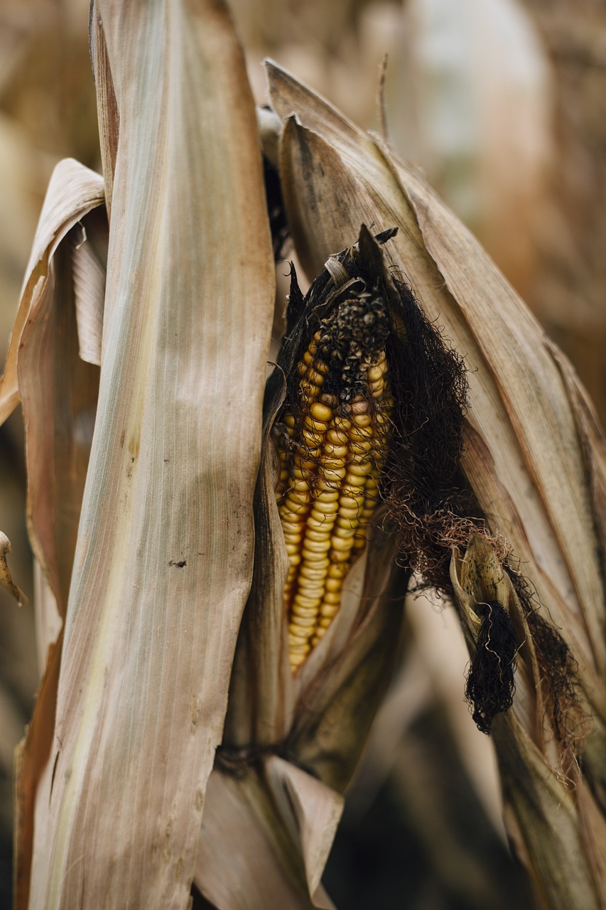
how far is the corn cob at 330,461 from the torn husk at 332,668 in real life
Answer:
roughly 10.3 centimetres
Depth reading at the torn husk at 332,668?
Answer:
roughly 34.1 centimetres
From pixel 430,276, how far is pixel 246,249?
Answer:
roughly 6.8 centimetres
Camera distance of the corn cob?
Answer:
roughly 28.6 centimetres
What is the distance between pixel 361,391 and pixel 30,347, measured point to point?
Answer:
roughly 13.3 centimetres
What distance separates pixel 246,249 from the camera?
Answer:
roughly 29.4 centimetres
